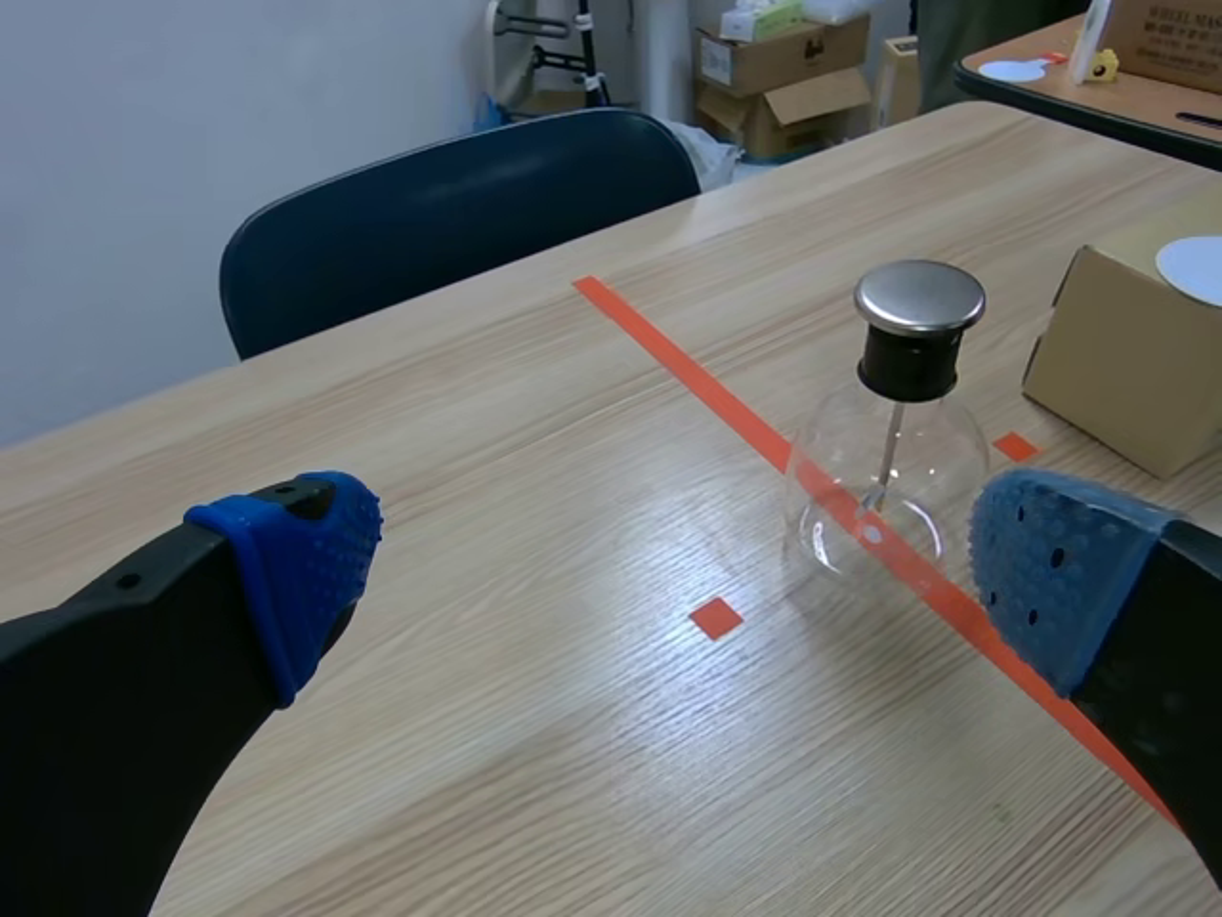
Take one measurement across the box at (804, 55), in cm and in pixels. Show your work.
Physical span ≈ 48.7 cm
Endpoints: (698, 65), (863, 51)
Apparent span = √((863 − 698)² + (65 − 51)²) = 166 px
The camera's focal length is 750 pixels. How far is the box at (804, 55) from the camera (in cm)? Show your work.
Distance = focal length × physical span ÷ apparent span = 750 × 48.7 ÷ 166 = 220.0 cm
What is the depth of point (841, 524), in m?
0.35
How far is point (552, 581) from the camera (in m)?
0.40
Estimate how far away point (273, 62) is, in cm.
138.2
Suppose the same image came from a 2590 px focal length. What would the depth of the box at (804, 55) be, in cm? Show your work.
Distance = focal length × physical span ÷ apparent span = 2590 × 48.7 ÷ 166 = 759.8 cm
